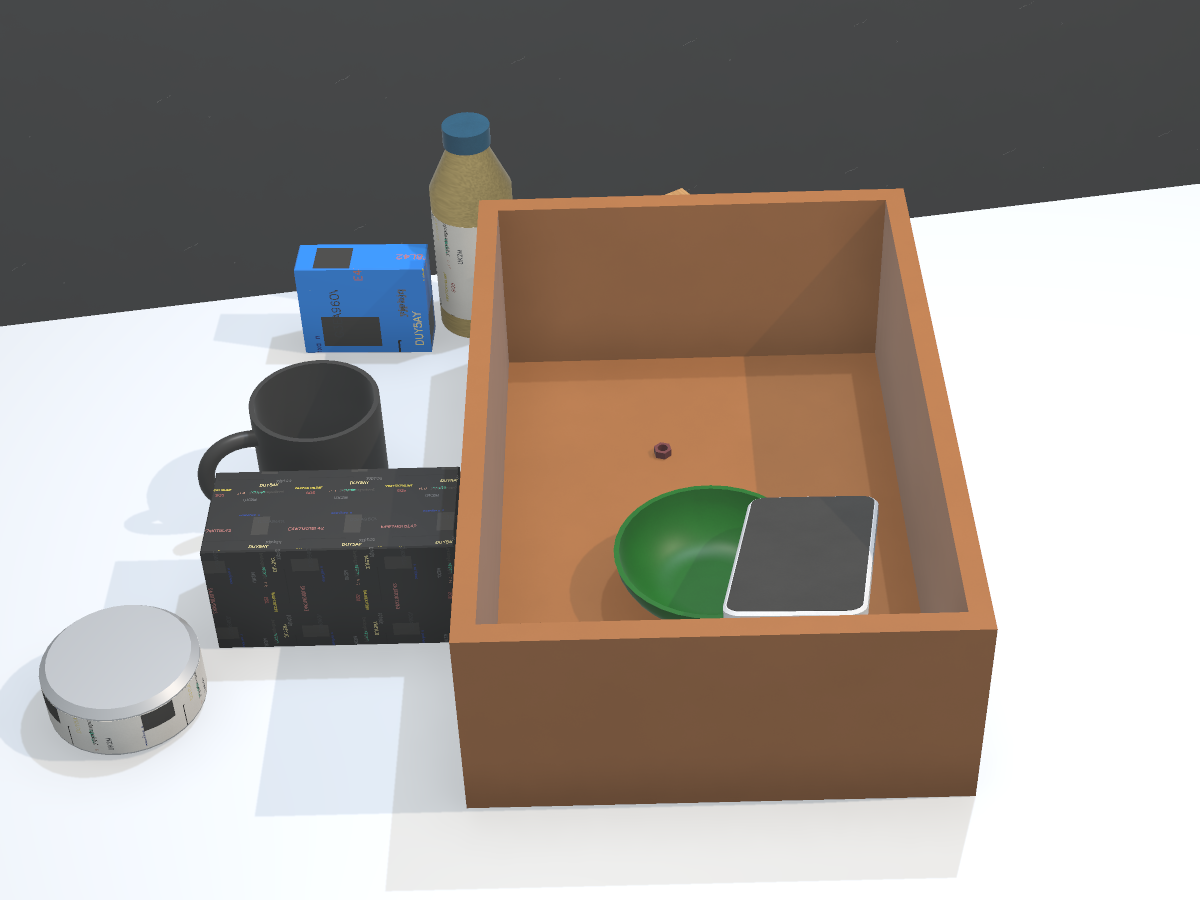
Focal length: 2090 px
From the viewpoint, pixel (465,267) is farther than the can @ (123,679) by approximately 9.5 in.
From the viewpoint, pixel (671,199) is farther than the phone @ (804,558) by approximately 7.0 in.
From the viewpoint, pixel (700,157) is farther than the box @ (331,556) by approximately 26.3 in.
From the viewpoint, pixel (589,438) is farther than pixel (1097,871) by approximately 10.3 in.
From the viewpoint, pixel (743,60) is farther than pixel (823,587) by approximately 26.2 in.
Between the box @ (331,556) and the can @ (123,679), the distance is 5.0 in.
